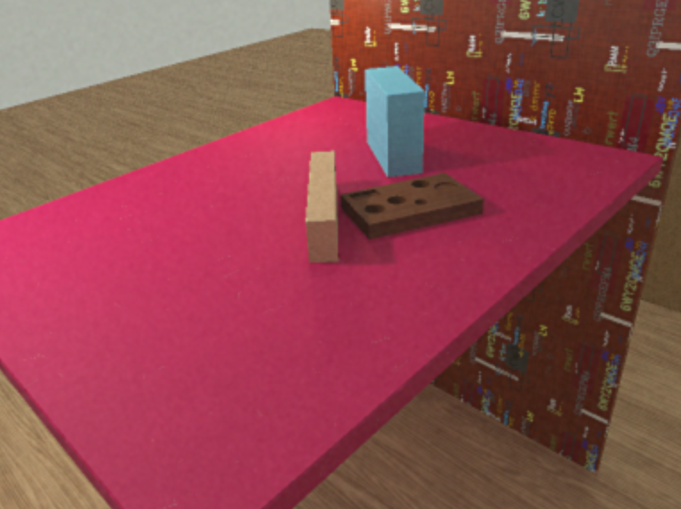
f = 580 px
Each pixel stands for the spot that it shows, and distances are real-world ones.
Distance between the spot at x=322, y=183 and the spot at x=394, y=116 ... 194 mm
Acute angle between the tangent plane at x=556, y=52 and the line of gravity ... 0°
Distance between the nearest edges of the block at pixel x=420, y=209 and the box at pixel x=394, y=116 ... 61 mm
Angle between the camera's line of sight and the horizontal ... 31°
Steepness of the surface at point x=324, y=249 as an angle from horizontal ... 90°
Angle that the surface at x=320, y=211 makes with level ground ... 1°
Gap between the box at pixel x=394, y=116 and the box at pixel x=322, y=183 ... 89 mm
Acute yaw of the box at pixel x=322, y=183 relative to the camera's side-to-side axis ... 89°
